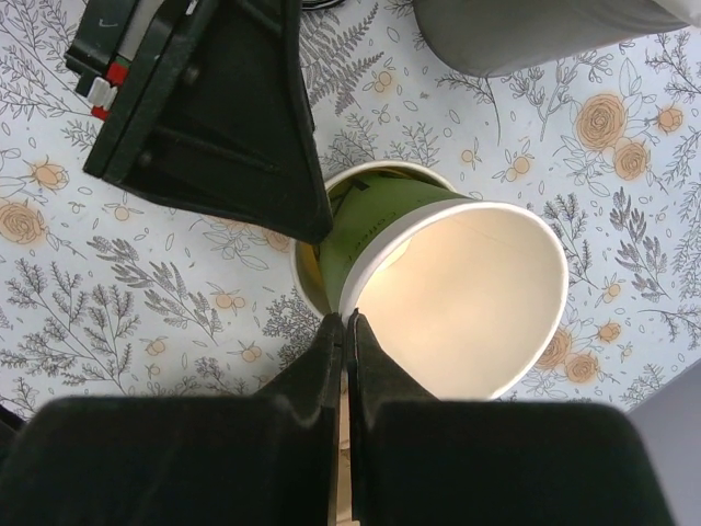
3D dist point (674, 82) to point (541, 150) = 108mm.
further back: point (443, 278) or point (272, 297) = Point (272, 297).
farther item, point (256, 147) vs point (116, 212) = Point (116, 212).
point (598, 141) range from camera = 314mm.
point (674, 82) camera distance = 309mm.
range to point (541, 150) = 311mm.
